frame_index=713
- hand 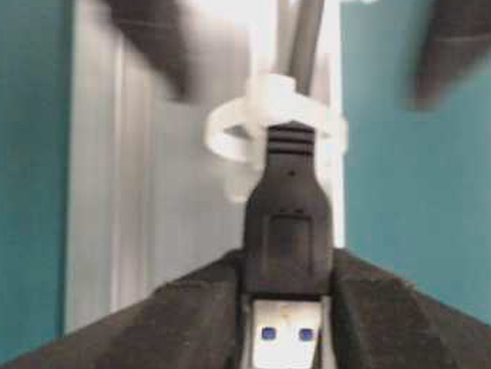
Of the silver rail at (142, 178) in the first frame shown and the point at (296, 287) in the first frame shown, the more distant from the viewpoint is the silver rail at (142, 178) in the first frame shown.
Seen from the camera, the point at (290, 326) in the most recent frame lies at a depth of 6 inches.
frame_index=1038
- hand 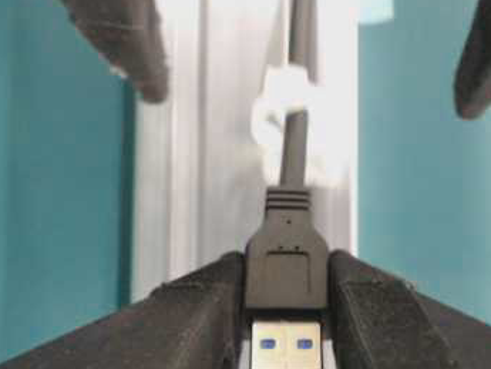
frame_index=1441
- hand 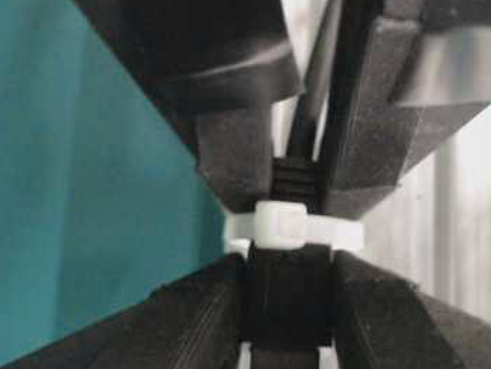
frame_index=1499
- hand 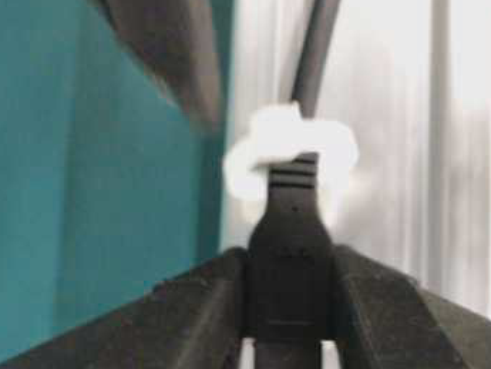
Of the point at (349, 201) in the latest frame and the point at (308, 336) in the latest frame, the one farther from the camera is the point at (349, 201) in the latest frame.
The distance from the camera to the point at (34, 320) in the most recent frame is 9 inches.
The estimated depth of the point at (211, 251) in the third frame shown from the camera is 8 inches.
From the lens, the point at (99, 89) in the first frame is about 9 inches away.
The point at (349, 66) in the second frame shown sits 11 inches from the camera.
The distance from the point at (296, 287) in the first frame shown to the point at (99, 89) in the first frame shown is 4 inches.
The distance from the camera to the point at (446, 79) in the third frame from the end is 11 inches.
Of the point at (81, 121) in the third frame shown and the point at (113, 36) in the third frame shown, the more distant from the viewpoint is the point at (81, 121) in the third frame shown.
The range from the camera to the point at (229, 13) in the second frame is 11 inches.
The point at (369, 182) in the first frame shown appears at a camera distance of 9 inches.
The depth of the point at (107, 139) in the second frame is 11 inches.
